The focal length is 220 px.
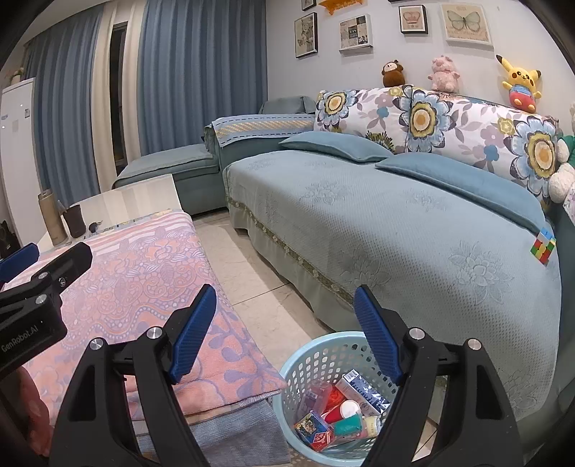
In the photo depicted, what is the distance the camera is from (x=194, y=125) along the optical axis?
6.606 ft

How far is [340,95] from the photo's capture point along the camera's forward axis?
3.583 ft

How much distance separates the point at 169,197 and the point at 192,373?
2.271ft

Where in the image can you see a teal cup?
[346,425]

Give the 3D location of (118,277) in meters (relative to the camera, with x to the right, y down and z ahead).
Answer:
(-0.315, 0.082, 0.320)

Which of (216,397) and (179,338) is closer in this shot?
(179,338)

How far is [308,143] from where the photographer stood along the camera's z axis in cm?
106.8

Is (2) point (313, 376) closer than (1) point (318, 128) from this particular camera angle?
Yes

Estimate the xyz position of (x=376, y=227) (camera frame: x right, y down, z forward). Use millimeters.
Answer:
(188, -12, 443)

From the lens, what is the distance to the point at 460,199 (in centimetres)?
49.3

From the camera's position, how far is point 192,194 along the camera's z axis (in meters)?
1.35

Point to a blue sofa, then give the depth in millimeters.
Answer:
(395, 230), 420 millimeters

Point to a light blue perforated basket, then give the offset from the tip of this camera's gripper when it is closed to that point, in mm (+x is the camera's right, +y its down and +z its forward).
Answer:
(306, 363), offset (35, 214, 244)

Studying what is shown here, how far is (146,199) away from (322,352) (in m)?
0.79

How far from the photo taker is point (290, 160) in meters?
0.94

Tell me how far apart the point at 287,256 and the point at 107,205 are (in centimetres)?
80.2

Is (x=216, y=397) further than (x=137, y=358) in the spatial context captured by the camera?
Yes

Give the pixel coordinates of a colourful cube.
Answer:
[542,246]

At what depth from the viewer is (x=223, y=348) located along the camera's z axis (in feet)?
0.72

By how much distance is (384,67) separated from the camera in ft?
3.18

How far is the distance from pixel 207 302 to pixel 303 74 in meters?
2.17
